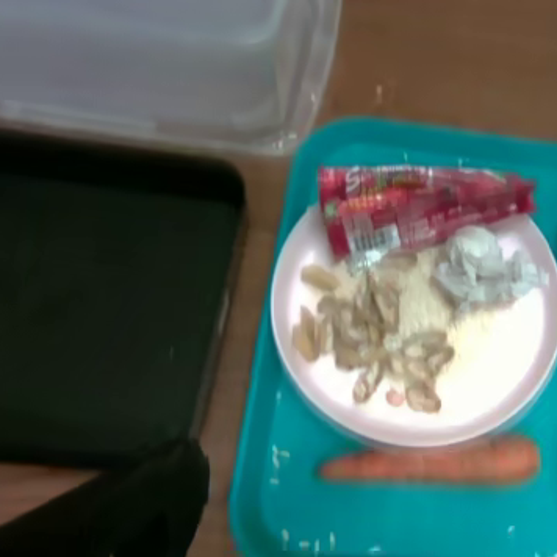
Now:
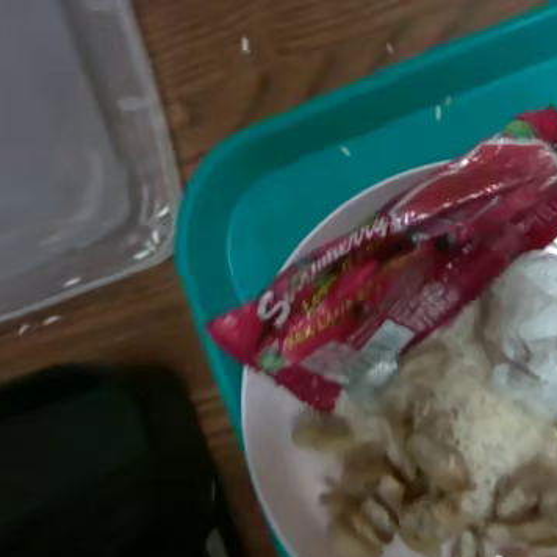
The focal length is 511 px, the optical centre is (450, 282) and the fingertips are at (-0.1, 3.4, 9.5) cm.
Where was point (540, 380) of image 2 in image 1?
[465, 273]
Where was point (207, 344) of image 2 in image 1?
[287, 200]
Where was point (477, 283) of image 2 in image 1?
[446, 234]
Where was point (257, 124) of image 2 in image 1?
[375, 117]
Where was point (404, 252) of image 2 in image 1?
[426, 188]
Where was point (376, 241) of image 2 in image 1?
[416, 174]
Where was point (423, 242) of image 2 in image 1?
[436, 187]
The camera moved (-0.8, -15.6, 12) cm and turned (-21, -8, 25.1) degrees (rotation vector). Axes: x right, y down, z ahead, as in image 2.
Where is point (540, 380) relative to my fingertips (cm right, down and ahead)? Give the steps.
Same point in image 1: (465, 273)
Lens distortion: small
With the camera's turn undone = (465, 273) rotated by (21, 8, -25.1) degrees = (490, 57)
Parallax in y = 57 - 380 = -323 px
Pixels from centre = 57 - 282 = -225 px
Depth = (focal length · move down - pixels from centre · move ahead) / parallax = (511 · (-15.6) - (-225) · 12) / (-323) = (-7971.6 - (-2700)) / (-323) = -5271.6 / (-323) = 16.3 cm
Right of the camera = (x - centre x) · depth / focal length = (540 - 450) · 16.3 / 511 = 2.9 cm
Down from the camera = (y - centre y) · depth / focal length = (380 - 282) · 16.3 / 511 = 3.1 cm
Offset = (right, down, depth) - fingertips = (2.9, 3.1, 16.3) - (-0.1, 3.4, 9.5) = (3.0, -0.3, 6.8) cm
If I closed now, would that point be between the fingertips? no
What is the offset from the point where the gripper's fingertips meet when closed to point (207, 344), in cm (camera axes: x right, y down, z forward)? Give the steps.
Same point in image 1: (287, 200)
Lens distortion: small
With the camera's turn undone = (287, 200) rotated by (21, 8, -25.1) degrees = (286, 72)
Parallax in y = 72 - 344 = -272 px
Pixels from centre = 72 - 282 = -210 px
Depth = (focal length · move down - pixels from centre · move ahead) / parallax = (511 · (-15.6) - (-210) · 12) / (-272) = (-7971.6 - (-2520)) / (-272) = -5451.6 / (-272) = 20.0 cm
Right of the camera = (x - centre x) · depth / focal length = (207 - 450) · 20.0 / 511 = -9.5 cm
Down from the camera = (y - centre y) · depth / focal length = (344 - 282) · 20.0 / 511 = 2.4 cm
Offset = (right, down, depth) - fingertips = (-9.5, 2.4, 20.0) - (-0.1, 3.4, 9.5) = (-9.4, -1.0, 10.5) cm
If I closed now, would that point be between the fingertips? no
